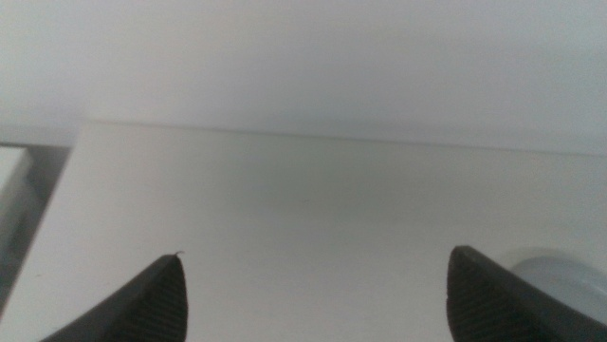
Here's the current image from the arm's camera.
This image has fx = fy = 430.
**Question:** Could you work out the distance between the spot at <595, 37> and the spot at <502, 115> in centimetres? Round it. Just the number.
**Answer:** 14

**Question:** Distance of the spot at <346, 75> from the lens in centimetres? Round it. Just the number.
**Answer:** 54

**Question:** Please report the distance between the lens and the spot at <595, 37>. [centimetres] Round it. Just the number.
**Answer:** 51

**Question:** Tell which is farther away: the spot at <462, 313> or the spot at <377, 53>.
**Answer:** spot at <377, 53>

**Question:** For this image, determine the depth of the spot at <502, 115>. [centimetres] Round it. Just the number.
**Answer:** 60

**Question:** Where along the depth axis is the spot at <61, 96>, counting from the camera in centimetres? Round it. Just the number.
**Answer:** 54

